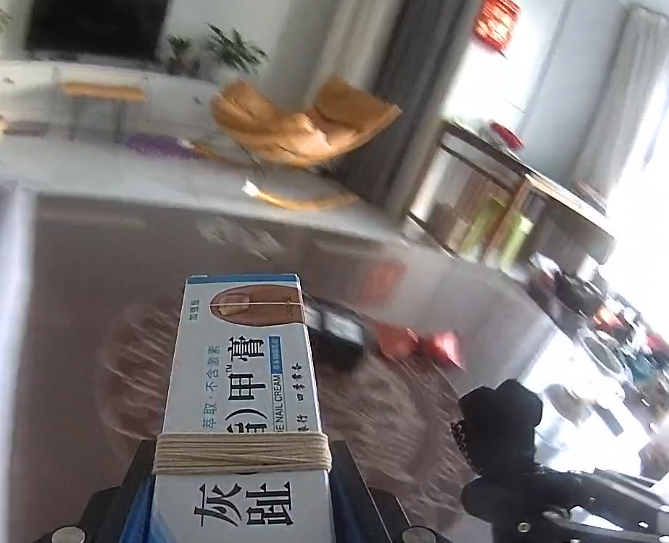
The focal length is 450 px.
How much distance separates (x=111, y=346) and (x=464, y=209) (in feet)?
8.27

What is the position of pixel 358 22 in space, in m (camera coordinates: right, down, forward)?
(0.239, -1.662, 2.661)

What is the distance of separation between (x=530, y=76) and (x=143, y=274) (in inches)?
123.64

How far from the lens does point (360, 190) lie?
2.93 metres

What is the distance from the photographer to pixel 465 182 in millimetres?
2594

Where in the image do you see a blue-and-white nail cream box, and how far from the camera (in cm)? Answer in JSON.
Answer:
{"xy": [243, 483], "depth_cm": 9.0}

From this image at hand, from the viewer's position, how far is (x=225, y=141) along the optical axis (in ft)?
8.11

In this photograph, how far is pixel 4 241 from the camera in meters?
0.24

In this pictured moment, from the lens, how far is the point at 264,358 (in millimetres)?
122

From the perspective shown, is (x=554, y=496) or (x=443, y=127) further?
(x=443, y=127)

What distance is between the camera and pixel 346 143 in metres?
2.31

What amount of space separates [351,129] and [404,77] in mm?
680

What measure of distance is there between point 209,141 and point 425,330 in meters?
2.20

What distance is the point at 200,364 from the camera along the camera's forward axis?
0.12m

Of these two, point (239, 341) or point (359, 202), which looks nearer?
point (239, 341)

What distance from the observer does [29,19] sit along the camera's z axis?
1970 millimetres

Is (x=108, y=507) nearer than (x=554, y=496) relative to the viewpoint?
Yes

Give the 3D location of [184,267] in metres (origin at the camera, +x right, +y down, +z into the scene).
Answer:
(-0.164, -0.006, 0.471)
